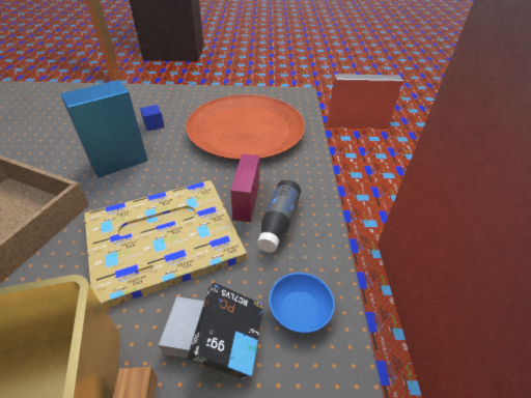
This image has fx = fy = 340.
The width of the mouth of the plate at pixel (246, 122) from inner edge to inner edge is 25.4 cm.
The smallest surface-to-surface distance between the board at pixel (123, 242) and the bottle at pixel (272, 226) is 2.0 cm.
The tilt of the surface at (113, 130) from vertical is 0°.
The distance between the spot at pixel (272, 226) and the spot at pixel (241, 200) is 6.7 cm.
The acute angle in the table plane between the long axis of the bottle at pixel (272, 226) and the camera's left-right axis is 72°.
